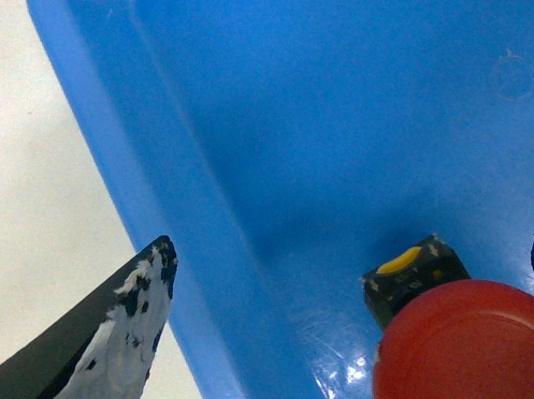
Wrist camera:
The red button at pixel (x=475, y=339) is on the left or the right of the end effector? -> right
